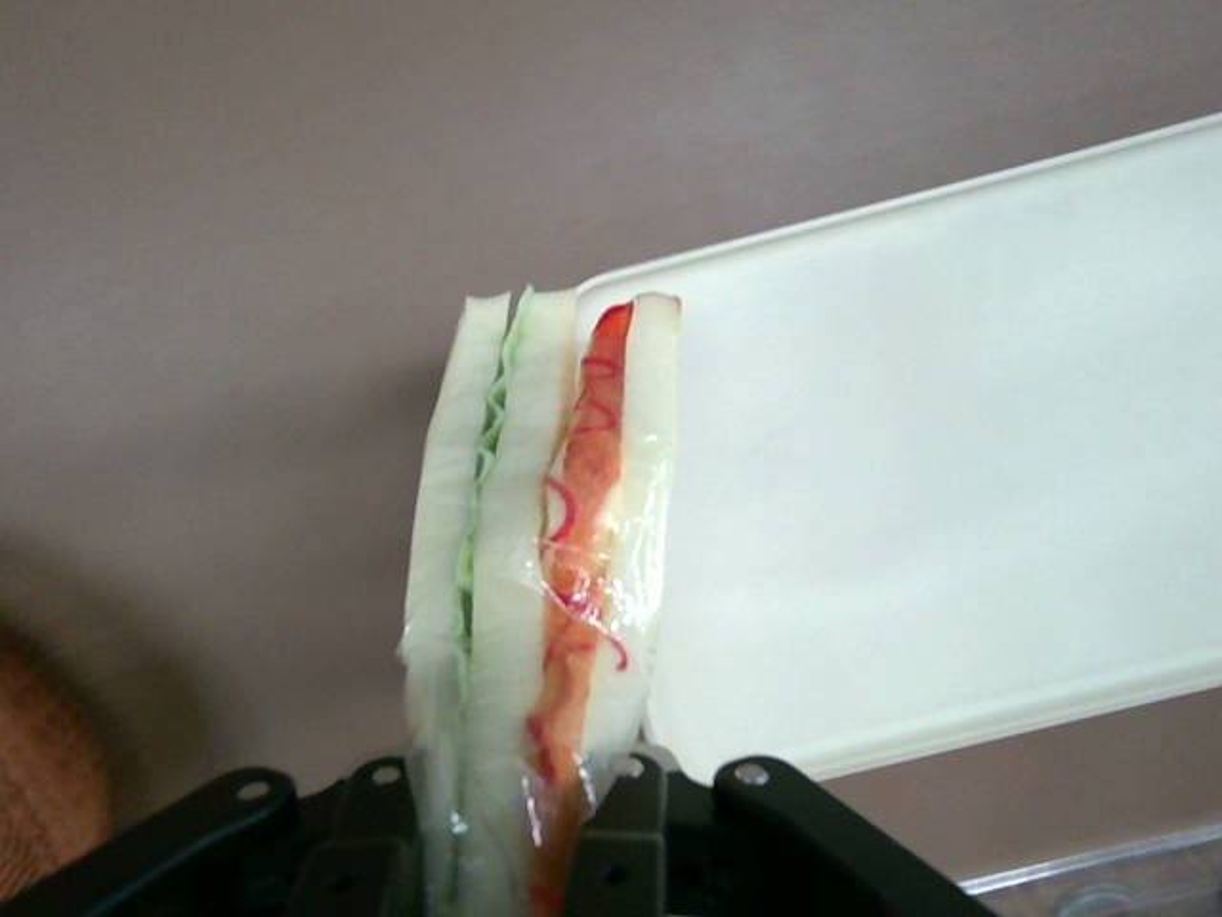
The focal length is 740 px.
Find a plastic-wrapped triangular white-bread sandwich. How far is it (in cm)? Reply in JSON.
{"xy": [548, 449], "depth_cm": 14.6}
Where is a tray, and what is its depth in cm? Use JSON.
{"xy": [944, 539], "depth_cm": 35.4}
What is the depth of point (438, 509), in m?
0.14
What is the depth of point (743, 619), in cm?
36.2
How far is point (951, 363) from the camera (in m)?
0.33
